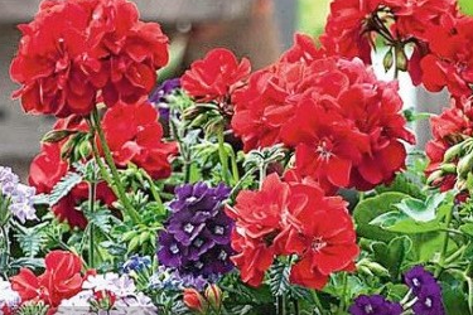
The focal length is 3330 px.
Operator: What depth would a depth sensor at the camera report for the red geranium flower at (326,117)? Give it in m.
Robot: 1.74
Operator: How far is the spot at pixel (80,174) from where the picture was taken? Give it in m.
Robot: 1.84
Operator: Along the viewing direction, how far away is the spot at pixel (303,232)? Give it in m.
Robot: 1.68
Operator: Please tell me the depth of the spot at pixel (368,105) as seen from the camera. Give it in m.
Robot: 1.75
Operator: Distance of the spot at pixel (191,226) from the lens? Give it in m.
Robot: 1.72
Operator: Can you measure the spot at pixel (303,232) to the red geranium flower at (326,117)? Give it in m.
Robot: 0.09
